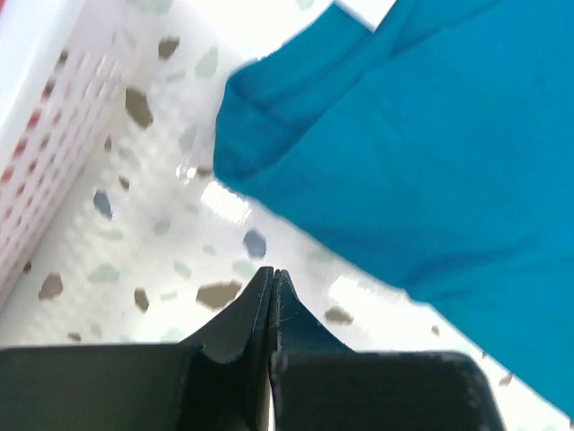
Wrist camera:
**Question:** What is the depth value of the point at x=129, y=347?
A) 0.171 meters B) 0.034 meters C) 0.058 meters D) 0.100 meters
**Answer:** B) 0.034 meters

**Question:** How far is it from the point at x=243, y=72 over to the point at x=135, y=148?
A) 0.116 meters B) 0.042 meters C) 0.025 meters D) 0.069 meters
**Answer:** D) 0.069 meters

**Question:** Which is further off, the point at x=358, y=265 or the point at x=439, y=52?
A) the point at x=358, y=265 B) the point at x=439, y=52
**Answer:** A) the point at x=358, y=265

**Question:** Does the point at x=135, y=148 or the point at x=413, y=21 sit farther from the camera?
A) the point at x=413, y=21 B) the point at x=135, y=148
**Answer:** B) the point at x=135, y=148

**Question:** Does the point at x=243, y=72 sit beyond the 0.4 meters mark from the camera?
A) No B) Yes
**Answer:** A) No

